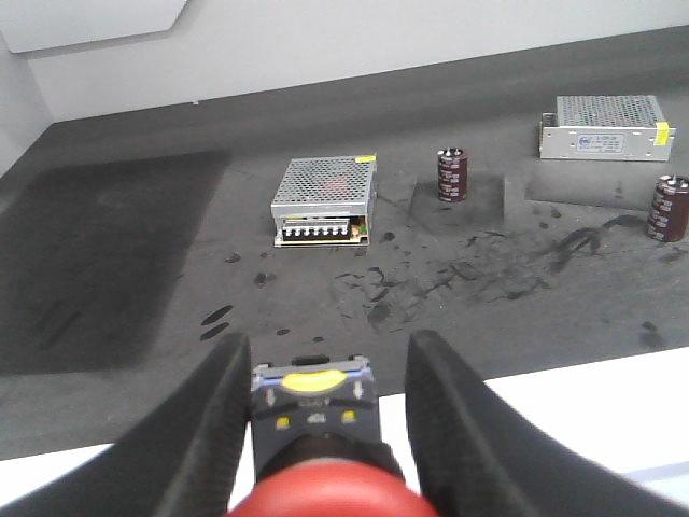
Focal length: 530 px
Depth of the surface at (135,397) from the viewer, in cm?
39.5 cm
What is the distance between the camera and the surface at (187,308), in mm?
474 mm
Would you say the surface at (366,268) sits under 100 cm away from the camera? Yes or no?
yes
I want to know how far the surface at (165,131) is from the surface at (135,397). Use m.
0.562 m
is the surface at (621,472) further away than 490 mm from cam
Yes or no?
no
